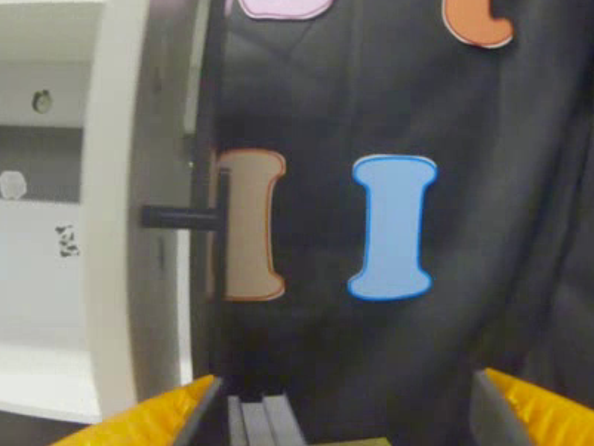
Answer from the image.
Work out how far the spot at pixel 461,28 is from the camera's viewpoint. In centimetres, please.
Its depth is about 84.5 centimetres.
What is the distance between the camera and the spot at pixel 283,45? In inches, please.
Maybe 33.7 inches.
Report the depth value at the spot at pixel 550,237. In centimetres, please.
It's roughly 92.0 centimetres from the lens.
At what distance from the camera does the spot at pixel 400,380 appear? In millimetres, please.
Somewhere near 940 millimetres.
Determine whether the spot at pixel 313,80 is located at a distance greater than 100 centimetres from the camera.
nope
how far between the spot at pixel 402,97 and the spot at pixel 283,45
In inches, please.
It comes to 10.1 inches.
